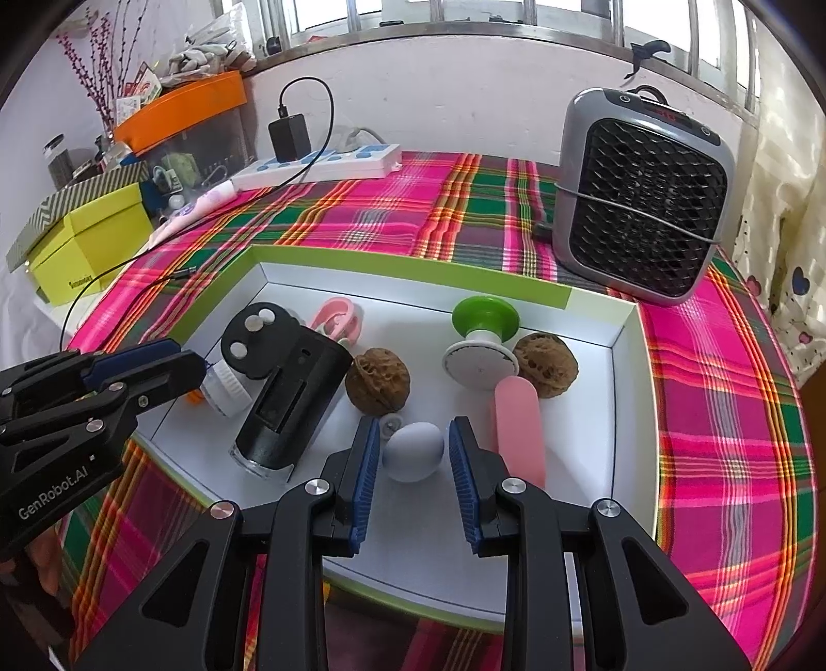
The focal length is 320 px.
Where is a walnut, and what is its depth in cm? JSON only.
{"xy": [377, 383], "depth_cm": 12.9}
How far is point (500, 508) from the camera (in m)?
0.07
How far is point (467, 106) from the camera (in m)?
0.38
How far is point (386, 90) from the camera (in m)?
0.39
